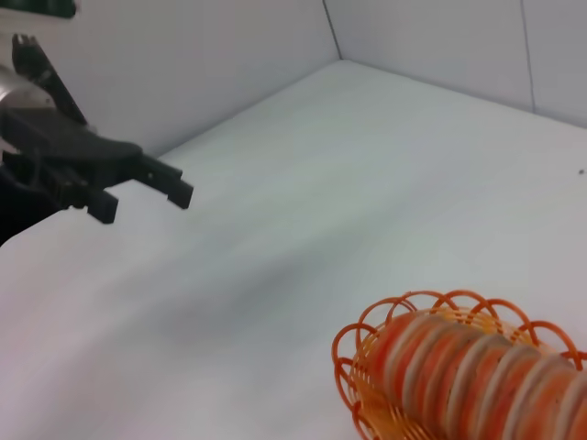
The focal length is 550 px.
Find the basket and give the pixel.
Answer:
[359, 371]

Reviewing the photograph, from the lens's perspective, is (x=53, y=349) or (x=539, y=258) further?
(x=53, y=349)

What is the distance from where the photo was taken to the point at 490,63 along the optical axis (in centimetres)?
63.7

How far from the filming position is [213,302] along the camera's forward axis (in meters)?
0.550

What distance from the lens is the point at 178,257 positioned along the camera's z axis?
63.9 cm

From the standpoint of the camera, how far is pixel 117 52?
811 millimetres

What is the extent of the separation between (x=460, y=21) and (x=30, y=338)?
599 mm

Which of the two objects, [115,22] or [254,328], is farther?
[115,22]

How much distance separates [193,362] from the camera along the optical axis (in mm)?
493

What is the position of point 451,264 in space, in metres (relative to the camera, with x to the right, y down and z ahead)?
(0.128, 0.036, 0.471)

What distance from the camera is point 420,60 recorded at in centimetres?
75.4

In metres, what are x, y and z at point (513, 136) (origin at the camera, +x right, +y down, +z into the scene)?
(0.223, -0.089, 0.585)

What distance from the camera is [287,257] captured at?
0.563m

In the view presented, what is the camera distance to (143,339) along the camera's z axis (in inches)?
21.40

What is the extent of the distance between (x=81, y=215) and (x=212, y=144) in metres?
0.221

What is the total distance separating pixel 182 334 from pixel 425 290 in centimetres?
23.1

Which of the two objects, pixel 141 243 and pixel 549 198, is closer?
pixel 549 198

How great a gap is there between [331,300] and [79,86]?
1.776 ft
